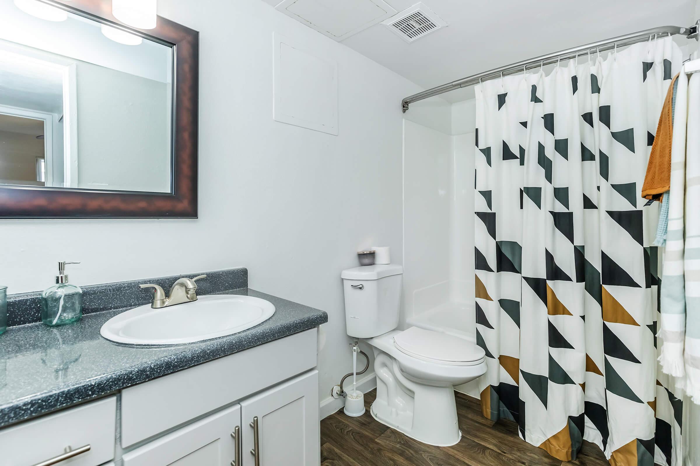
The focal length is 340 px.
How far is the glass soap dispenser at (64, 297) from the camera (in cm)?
100.1
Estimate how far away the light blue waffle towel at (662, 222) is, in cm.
110.1
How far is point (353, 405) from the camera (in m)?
1.975
